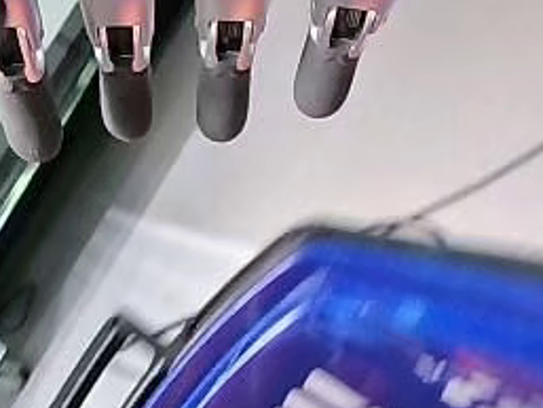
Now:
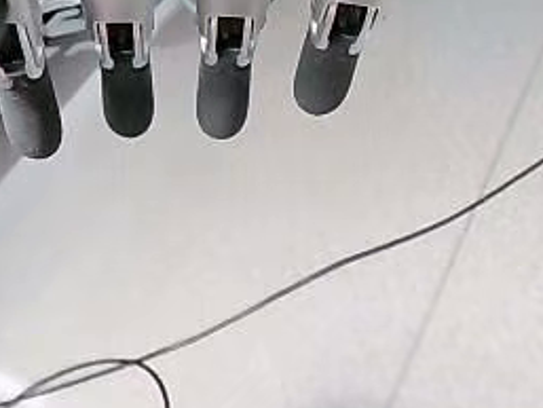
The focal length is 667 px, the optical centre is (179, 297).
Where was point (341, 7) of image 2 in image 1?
on the gripper
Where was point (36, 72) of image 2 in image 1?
on the gripper
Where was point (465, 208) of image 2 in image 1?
out of view
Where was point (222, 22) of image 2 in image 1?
on the gripper
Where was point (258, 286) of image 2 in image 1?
out of view
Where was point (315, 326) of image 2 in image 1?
out of view
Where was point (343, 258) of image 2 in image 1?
out of view
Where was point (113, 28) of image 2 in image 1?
on the gripper
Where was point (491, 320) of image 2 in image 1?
out of view
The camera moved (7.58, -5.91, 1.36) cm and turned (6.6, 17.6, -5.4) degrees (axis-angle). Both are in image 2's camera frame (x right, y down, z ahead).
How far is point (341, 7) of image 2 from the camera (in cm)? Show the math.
Same point in image 1: it moves with the camera, so can't triangulate
Estimated depth ≈ 14.5 cm
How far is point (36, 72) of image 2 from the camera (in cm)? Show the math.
Same point in image 1: it moves with the camera, so can't triangulate
Estimated depth ≈ 15.3 cm
